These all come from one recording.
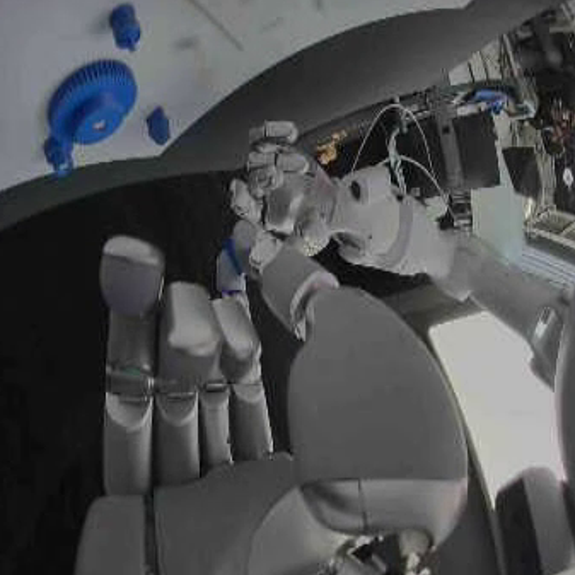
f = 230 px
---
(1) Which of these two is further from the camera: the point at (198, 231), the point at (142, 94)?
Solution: point at (198, 231)
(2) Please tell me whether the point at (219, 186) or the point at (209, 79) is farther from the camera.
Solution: point at (219, 186)
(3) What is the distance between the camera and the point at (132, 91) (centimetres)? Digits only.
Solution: 11.2
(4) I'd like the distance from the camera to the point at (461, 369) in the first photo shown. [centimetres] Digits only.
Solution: 181.3
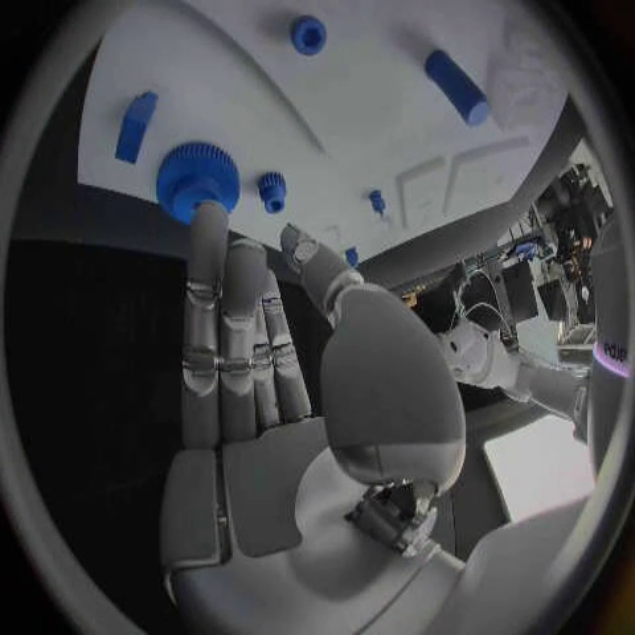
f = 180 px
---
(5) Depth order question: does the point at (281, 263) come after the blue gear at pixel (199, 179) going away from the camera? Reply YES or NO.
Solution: YES
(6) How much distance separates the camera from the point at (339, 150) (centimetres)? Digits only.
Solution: 11.0
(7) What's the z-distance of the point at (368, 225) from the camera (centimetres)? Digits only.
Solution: 22.4
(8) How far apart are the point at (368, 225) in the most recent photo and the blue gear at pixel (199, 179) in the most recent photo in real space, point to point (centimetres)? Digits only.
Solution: 20.4
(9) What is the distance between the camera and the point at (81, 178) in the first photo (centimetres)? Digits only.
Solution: 17.6
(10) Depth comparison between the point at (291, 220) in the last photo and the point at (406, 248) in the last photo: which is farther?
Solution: point at (406, 248) in the last photo
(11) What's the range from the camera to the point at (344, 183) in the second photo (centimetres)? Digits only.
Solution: 14.5
